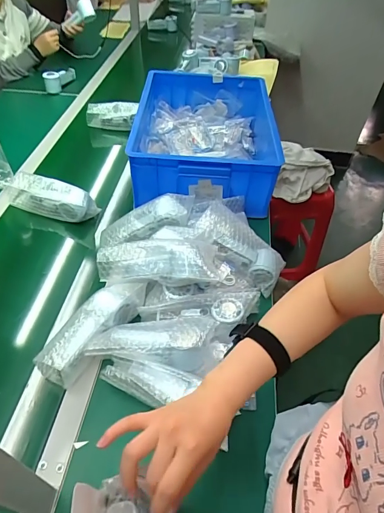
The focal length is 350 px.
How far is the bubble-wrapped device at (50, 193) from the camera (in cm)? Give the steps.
Opposite edges: (3, 186), (99, 211)
Physical size ≈ 23.6 cm
Apparent size = sqrt((99 - 3)^2 + (211 - 186)^2) = 99 px
Distance from the camera = focal length * physical size / apparent size = 350 * 23.6 / 99 = 83.4 cm
